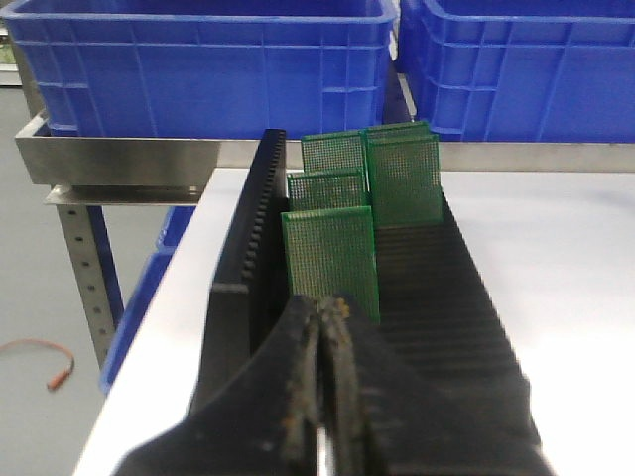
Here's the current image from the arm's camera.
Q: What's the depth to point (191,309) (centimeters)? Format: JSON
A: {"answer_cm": 38.3}
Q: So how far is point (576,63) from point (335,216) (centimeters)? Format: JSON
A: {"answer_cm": 39.1}
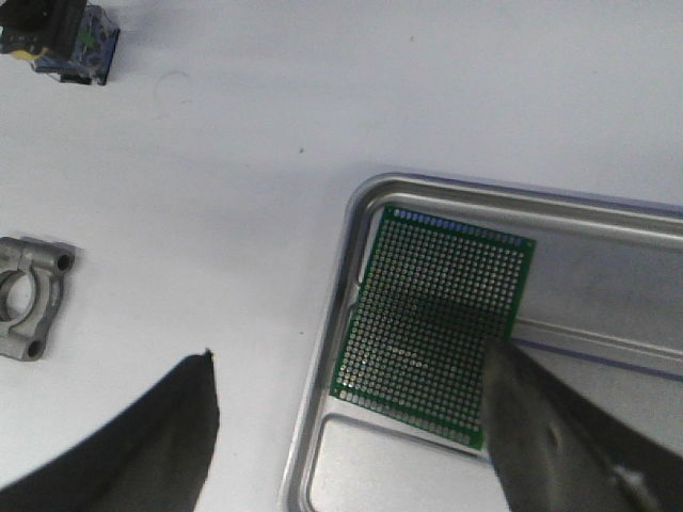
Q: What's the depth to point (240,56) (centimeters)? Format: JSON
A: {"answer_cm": 25.3}
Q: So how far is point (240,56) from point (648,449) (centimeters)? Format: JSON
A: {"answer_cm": 23.3}
